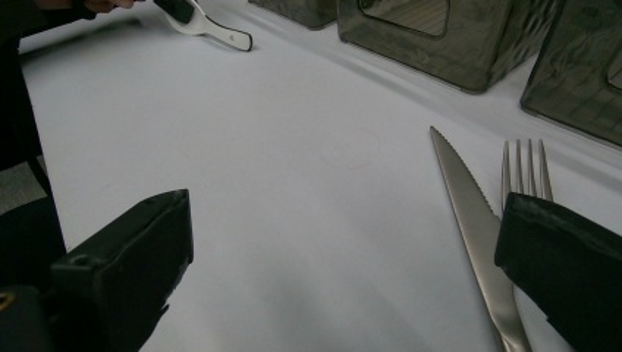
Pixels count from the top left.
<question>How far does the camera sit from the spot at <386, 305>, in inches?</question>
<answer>roughly 5.7 inches</answer>
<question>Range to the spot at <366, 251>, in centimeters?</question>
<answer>roughly 16.2 centimeters</answer>
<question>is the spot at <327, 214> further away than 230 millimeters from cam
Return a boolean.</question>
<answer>false</answer>
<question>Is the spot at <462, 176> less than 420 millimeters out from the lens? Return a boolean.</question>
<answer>true</answer>
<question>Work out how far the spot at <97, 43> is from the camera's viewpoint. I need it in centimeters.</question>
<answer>roughly 39.8 centimeters</answer>
